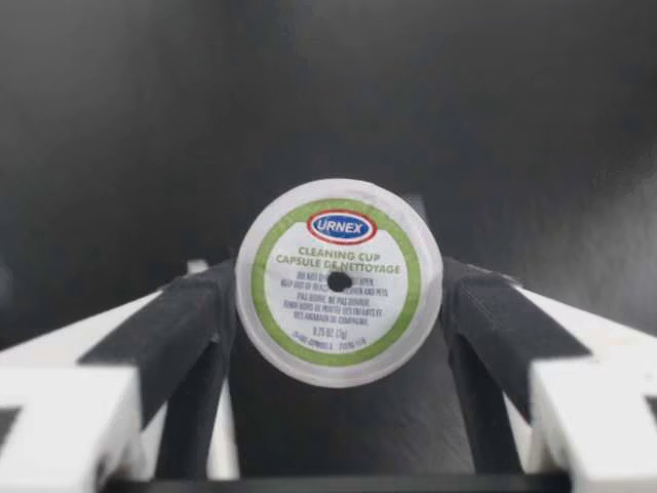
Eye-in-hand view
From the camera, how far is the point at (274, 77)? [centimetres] 36.0 centimetres
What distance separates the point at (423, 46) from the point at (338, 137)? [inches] 2.9 inches
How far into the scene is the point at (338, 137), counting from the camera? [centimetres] 34.8 centimetres
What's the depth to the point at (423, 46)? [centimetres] 36.5 centimetres
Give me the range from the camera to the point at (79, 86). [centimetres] 36.1 centimetres
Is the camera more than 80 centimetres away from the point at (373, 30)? no
